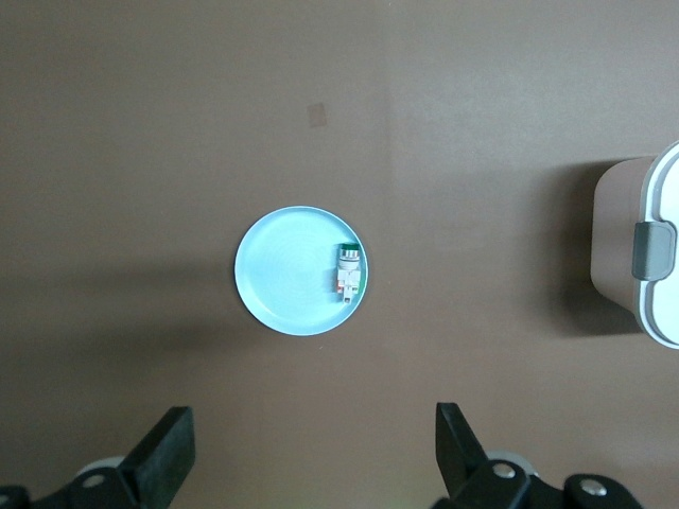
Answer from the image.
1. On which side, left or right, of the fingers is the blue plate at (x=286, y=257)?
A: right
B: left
B
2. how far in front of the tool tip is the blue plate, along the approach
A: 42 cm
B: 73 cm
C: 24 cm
A
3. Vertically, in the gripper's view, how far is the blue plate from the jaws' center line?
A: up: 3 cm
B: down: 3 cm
A
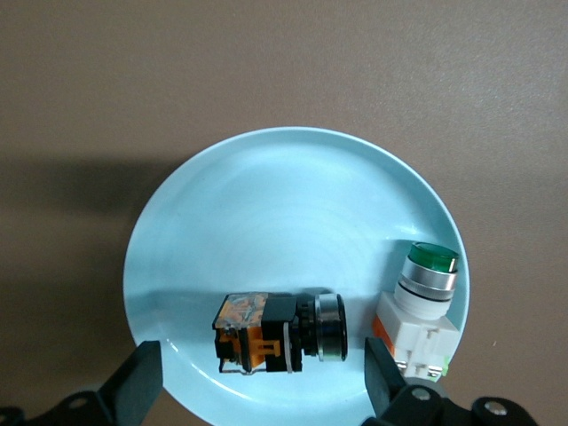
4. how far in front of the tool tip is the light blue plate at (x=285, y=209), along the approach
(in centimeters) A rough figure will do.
3 cm
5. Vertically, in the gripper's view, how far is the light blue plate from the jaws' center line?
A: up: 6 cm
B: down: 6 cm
A
